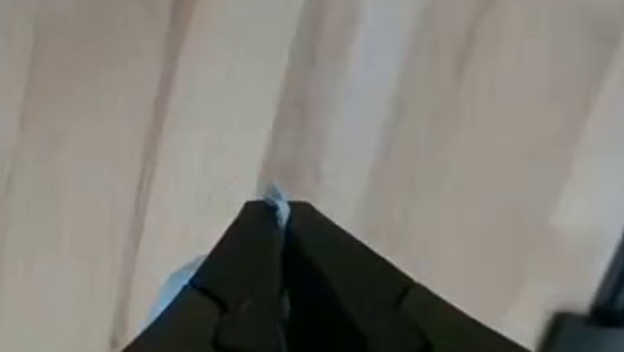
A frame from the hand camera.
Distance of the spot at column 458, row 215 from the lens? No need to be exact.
29 centimetres
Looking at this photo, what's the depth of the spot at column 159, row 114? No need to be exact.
23 centimetres
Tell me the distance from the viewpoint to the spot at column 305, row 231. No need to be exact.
9 centimetres
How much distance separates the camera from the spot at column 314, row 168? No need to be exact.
26 centimetres
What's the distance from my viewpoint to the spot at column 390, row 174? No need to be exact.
27 centimetres
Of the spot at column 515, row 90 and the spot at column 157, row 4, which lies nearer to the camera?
the spot at column 157, row 4
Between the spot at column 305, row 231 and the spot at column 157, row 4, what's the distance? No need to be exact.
15 centimetres
